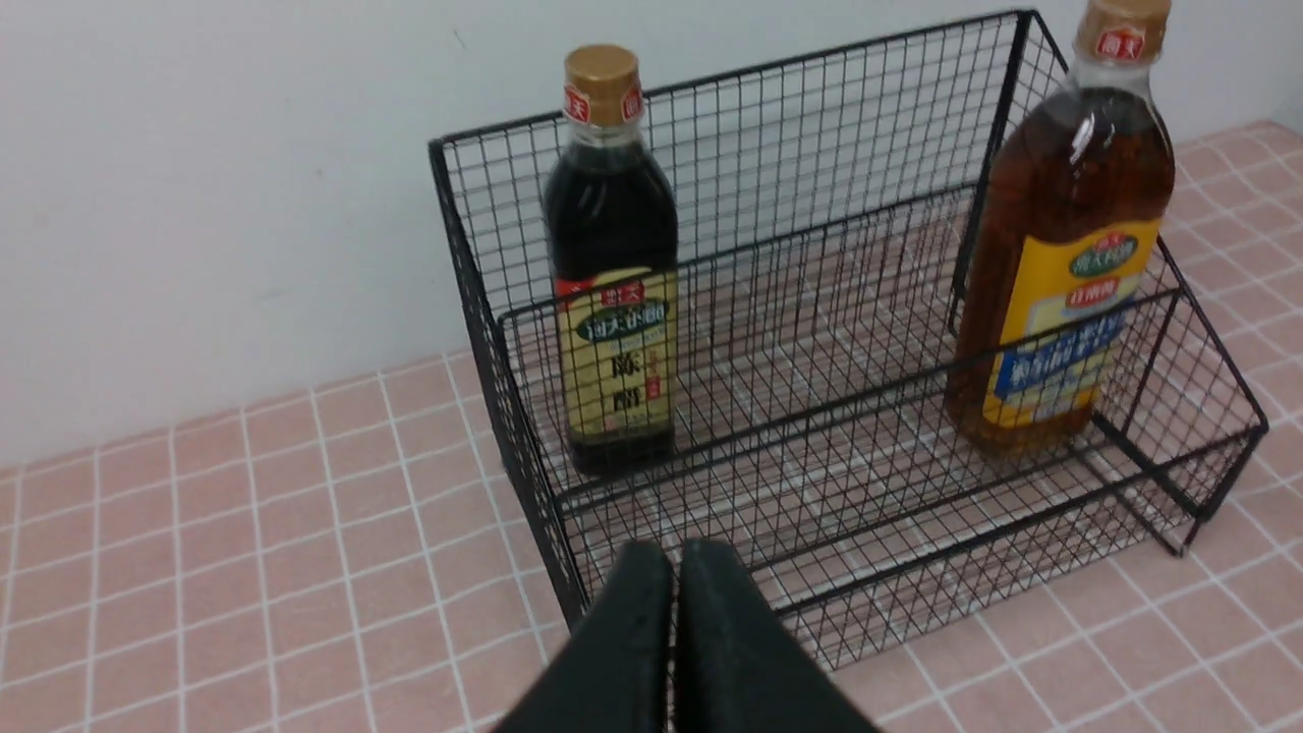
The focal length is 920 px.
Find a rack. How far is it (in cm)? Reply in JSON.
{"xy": [826, 149], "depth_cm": 69.9}
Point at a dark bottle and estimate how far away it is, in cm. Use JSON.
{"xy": [608, 200], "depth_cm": 43.2}
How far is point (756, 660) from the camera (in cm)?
8.5
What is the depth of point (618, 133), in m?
0.415
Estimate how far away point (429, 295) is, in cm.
65.8
